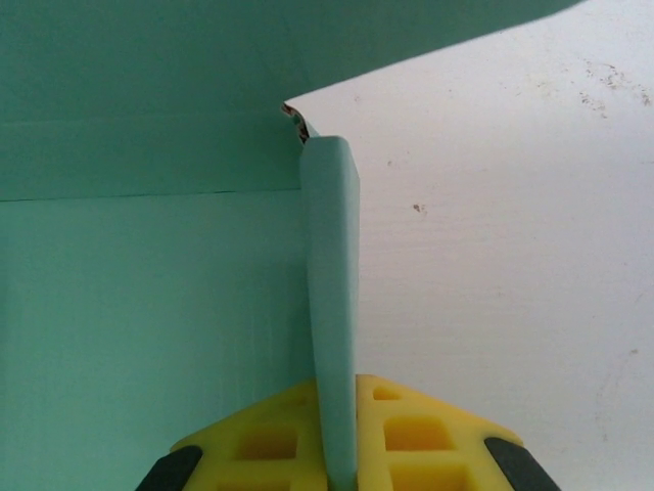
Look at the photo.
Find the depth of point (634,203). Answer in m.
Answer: 0.147
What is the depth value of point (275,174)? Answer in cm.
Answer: 13.2
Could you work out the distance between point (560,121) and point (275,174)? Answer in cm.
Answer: 11.5
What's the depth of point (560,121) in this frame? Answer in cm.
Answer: 15.6
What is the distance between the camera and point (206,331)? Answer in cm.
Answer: 12.6
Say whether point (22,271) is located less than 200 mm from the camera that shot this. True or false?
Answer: true
